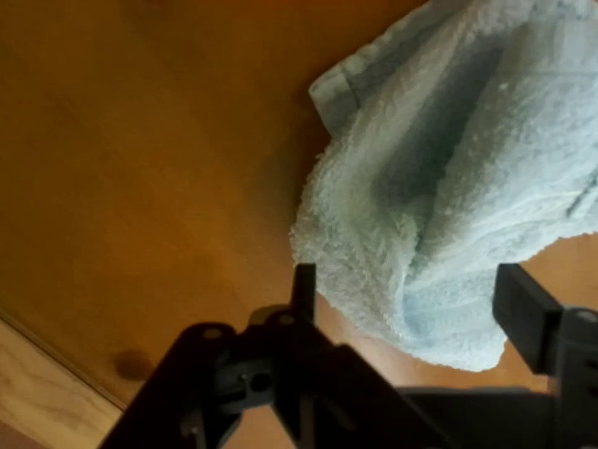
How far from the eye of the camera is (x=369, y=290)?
0.16m

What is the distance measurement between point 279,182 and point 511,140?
9.7 centimetres

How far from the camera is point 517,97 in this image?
126mm

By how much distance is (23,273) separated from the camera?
0.23 metres

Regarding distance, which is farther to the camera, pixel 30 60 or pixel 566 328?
pixel 30 60

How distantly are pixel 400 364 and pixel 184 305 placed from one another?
129mm

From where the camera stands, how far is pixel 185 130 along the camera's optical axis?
0.18 meters

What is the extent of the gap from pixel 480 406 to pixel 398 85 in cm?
10.0

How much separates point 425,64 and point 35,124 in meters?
0.15

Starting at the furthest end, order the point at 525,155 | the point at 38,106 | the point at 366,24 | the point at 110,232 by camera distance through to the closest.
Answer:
the point at 110,232, the point at 38,106, the point at 366,24, the point at 525,155

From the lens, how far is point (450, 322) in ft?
0.64

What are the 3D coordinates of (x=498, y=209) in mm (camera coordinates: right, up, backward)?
(64, 5, -144)

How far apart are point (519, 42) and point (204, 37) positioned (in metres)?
0.10

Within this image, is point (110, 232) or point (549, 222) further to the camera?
point (110, 232)

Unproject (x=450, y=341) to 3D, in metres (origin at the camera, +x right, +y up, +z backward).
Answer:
(0.065, -0.050, -0.192)

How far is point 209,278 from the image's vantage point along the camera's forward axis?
23.3 cm

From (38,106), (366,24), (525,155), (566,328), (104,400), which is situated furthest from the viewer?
(104,400)

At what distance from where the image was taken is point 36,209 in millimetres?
208

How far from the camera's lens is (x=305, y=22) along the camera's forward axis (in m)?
0.16

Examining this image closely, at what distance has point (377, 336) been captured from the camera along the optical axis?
0.19m

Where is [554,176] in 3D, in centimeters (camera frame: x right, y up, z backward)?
(8.2, 1.5, -14.3)

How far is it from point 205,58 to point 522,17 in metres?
0.10

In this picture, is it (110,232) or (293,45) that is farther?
(110,232)
